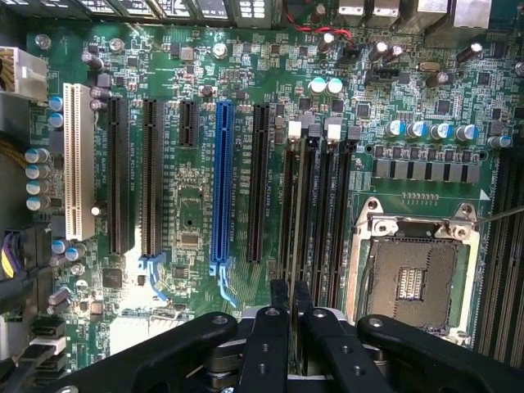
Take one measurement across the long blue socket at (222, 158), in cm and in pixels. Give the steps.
True size ≈ 9.1 cm
Opposite edges: (219, 264), (225, 100)
Size in the image = √((225 - 219)² + (264 - 100)²) = 164 px
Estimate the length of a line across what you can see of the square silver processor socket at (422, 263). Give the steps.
True size ≈ 7.7 cm
Opposite edges: (350, 254), (474, 270)
Size in the image = √((474 - 350)² + (270 - 254)²) = 125 px
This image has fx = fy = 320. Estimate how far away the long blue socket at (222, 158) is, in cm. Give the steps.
Depth = focal length · true size / size in the image = 320 · 9.1 / 164 = 17.8 cm
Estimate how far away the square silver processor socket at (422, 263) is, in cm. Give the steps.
Depth = focal length · true size / size in the image = 320 · 7.7 / 125 = 19.7 cm
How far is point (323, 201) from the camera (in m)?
0.186
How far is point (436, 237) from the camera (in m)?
0.189
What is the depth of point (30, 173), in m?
0.178
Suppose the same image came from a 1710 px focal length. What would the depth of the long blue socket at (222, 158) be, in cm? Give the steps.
Depth = focal length · true size / size in the image = 1710 · 9.1 / 164 = 94.9 cm
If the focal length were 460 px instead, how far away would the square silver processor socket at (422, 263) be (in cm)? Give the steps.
Depth = focal length · true size / size in the image = 460 · 7.7 / 125 = 28.3 cm
